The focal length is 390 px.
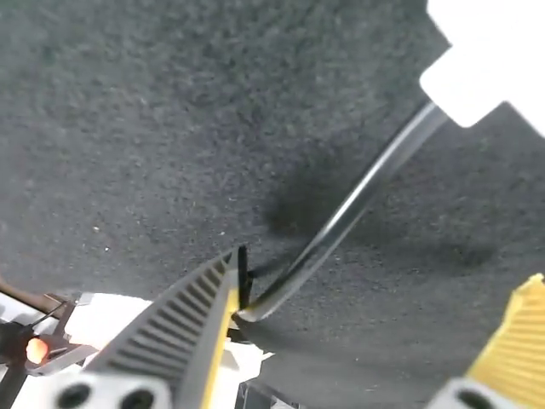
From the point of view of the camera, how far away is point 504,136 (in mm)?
89

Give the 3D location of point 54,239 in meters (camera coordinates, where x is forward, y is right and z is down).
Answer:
(0.160, -0.086, 0.016)

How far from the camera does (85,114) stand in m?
0.106

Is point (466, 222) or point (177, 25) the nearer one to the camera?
point (177, 25)

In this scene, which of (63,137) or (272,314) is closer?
(63,137)

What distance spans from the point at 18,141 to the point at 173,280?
8.2 centimetres

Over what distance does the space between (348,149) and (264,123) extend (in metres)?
0.023

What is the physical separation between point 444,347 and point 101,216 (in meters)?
0.160

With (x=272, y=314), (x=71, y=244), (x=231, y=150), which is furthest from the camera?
(x=272, y=314)

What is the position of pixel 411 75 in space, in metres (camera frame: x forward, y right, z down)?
(0.082, 0.031, -0.026)

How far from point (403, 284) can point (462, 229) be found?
0.037 metres

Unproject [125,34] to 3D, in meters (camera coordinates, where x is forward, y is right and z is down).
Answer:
(0.086, -0.030, -0.037)

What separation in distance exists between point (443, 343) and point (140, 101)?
16.4cm

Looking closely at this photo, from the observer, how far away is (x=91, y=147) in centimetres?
11.6

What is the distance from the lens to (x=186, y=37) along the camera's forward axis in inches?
3.31

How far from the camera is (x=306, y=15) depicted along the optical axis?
76 mm

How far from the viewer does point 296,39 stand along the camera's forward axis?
0.080m

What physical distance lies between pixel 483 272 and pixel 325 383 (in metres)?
0.160

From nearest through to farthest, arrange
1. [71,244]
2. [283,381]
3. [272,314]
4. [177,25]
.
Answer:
[177,25] → [71,244] → [272,314] → [283,381]

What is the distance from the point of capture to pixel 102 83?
3.81 inches

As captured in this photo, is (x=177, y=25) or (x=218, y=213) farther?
(x=218, y=213)

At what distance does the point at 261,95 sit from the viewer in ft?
0.301

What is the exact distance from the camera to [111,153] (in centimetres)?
11.6
